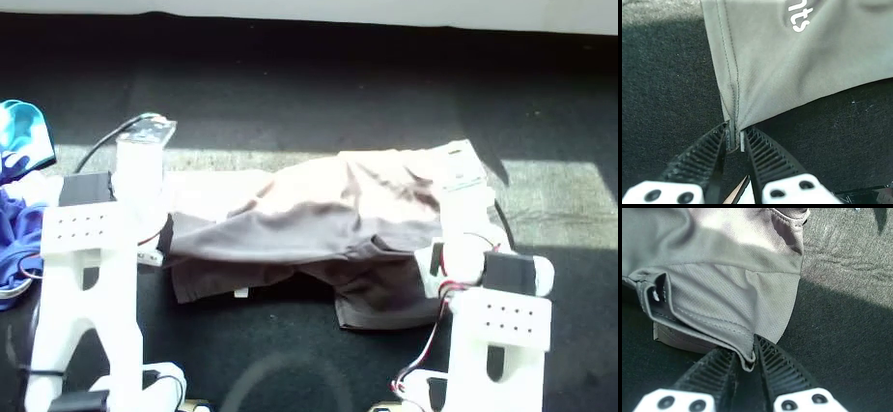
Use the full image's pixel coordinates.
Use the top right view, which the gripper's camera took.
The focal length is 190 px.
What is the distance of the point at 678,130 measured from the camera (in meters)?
0.21

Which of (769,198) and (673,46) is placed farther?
(673,46)

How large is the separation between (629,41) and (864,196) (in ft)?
1.03

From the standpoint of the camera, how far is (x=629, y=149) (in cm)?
21.5

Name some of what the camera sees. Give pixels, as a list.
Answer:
- grey shirt [791,63]

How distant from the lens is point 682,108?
7.84 inches

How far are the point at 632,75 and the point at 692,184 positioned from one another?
153 mm

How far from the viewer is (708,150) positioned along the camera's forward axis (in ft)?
0.34

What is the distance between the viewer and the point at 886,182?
0.24 meters

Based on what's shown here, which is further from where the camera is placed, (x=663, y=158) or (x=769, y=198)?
(x=663, y=158)

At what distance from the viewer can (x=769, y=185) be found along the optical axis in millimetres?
79

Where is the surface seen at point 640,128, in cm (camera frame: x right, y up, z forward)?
(-12.6, -2.9, 20.7)

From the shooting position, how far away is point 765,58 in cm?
15.7

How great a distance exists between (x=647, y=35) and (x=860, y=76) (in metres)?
0.20

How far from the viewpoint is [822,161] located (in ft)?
0.74

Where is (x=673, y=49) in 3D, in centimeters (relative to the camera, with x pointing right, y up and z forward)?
(-7.8, 4.8, 17.8)

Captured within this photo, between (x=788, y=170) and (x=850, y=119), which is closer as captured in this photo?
(x=788, y=170)

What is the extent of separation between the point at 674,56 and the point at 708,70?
0.108 feet
